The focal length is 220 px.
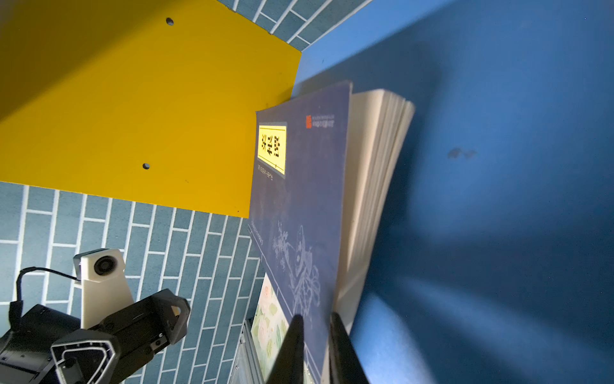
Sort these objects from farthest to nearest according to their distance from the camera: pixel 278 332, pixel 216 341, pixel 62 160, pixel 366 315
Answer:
pixel 216 341, pixel 278 332, pixel 62 160, pixel 366 315

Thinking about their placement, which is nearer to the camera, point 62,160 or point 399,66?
point 399,66

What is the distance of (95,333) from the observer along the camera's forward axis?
0.190m

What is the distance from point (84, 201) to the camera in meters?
0.451

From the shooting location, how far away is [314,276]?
10.8 centimetres

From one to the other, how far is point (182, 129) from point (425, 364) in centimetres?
26.1

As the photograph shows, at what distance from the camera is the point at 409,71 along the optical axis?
4.46 inches

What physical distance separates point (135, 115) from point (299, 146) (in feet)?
0.602

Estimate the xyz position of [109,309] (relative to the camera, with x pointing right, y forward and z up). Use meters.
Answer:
(-0.229, 0.244, -0.115)

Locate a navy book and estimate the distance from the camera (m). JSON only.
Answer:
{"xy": [299, 186], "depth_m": 0.125}

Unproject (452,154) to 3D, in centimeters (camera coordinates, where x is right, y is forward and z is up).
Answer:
(5.7, 8.8, 1.8)

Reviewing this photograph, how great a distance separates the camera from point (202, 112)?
22.8 centimetres

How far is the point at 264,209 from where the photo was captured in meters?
0.204

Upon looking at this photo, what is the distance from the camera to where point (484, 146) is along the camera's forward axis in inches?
3.11

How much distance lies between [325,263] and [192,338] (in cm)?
73.1

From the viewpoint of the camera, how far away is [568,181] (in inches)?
2.40
